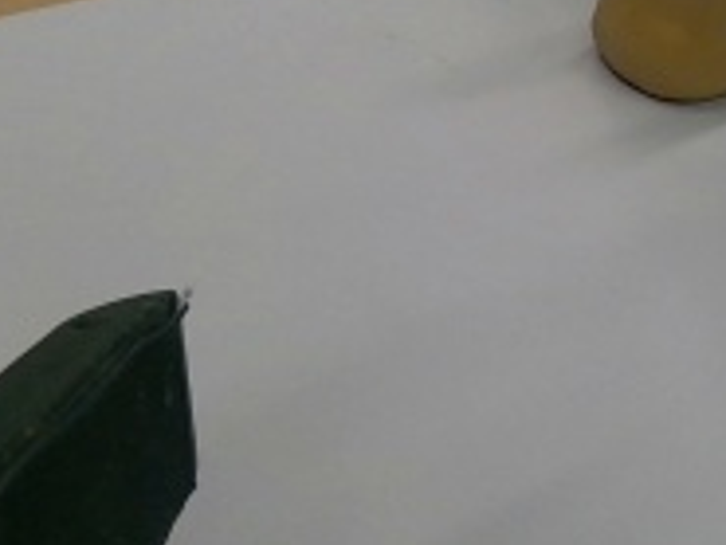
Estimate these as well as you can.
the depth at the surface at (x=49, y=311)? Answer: 26.4 centimeters.
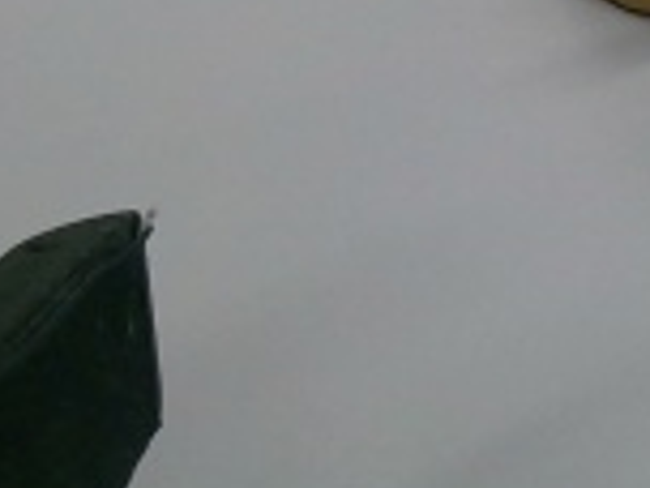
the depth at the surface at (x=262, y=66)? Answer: 31.5 centimeters.
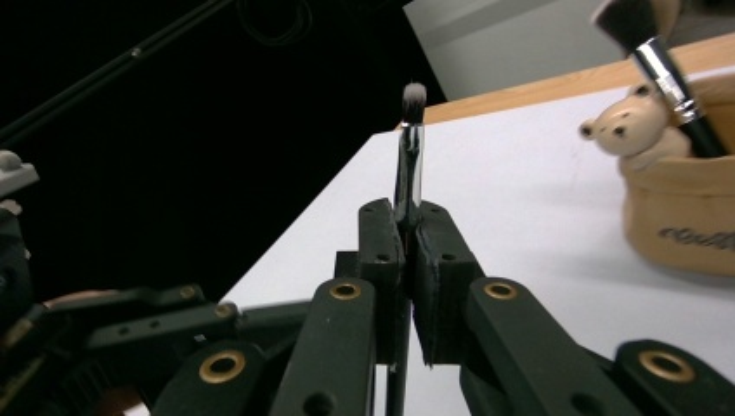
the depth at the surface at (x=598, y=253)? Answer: 23.6 centimeters.
